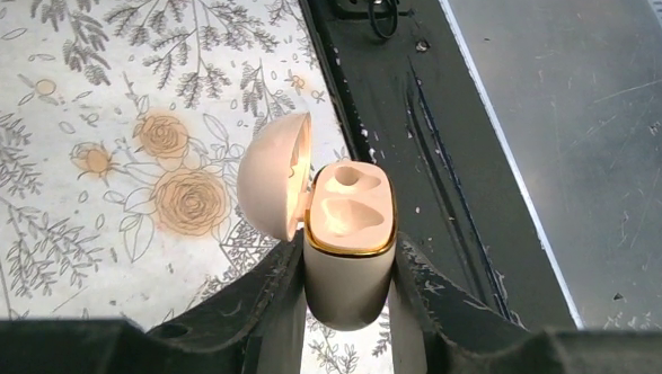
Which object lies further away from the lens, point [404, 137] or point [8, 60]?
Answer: point [404, 137]
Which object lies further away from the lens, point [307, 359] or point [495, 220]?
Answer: point [495, 220]
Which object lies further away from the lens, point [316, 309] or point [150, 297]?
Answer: point [150, 297]
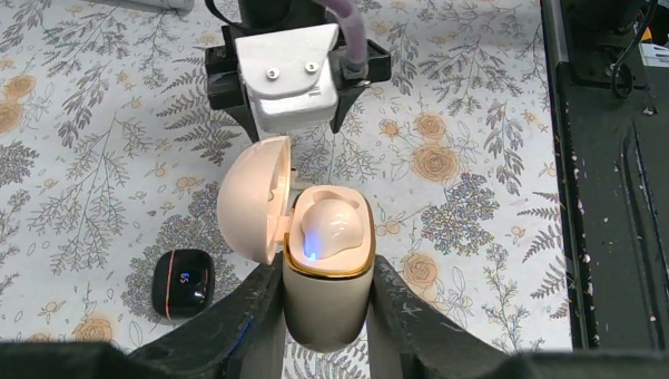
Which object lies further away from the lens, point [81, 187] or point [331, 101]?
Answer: point [81, 187]
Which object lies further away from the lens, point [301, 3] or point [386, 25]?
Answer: point [386, 25]
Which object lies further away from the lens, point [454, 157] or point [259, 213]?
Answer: point [454, 157]
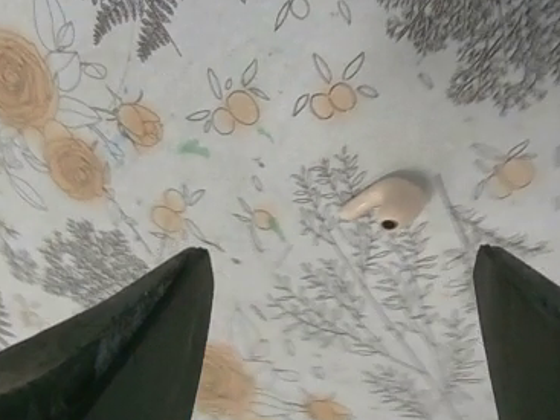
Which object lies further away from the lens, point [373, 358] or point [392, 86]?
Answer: point [373, 358]
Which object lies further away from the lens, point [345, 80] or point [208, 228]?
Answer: point [208, 228]
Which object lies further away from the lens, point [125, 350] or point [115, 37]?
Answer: point [115, 37]
